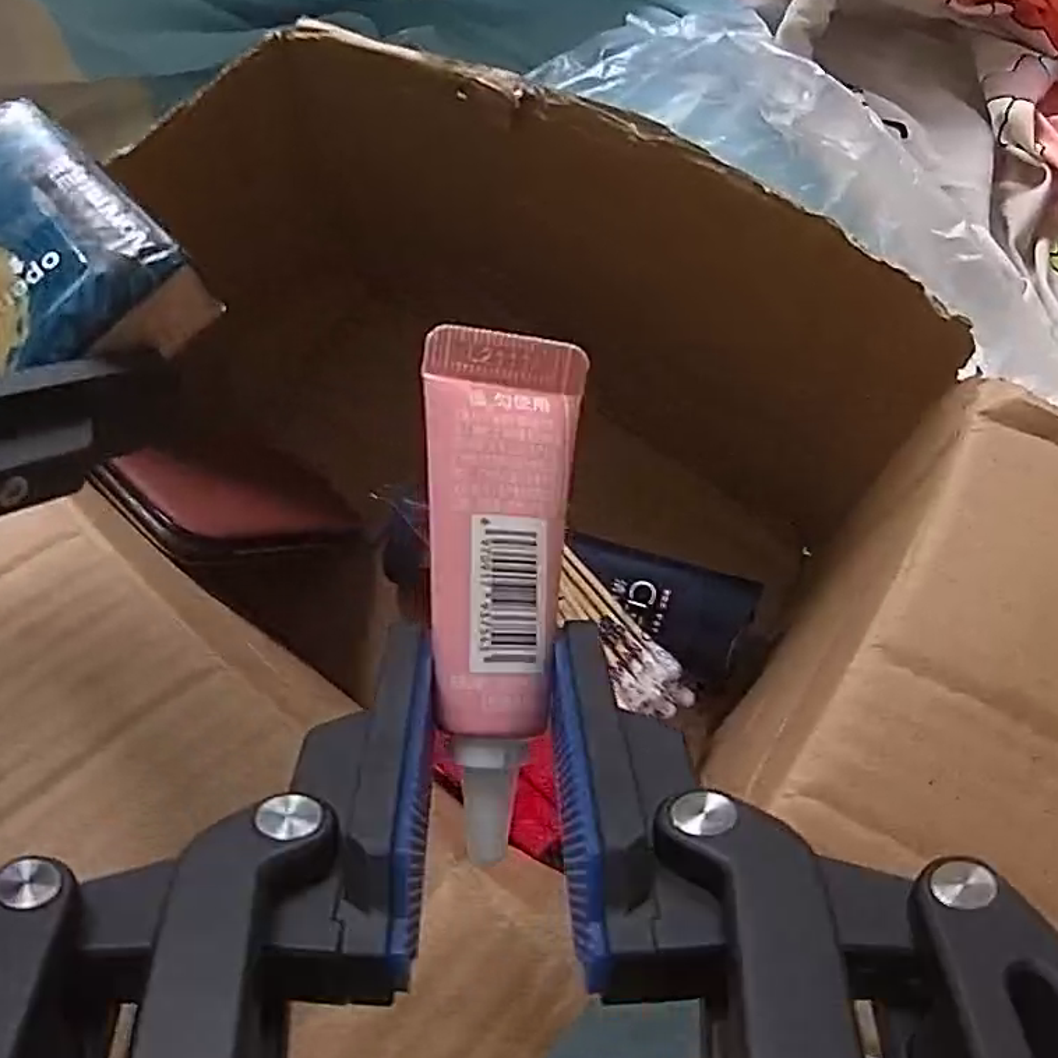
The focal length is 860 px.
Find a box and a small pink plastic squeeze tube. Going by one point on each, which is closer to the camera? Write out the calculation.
Box: at (1001, 591), depth ≈ 15.2 cm
Small pink plastic squeeze tube: at (497, 395), depth ≈ 12.4 cm
Comparison: 12.4 < 15.2
Closer: small pink plastic squeeze tube
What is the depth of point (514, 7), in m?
0.450
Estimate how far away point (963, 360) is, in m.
0.194
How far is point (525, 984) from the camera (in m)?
0.131
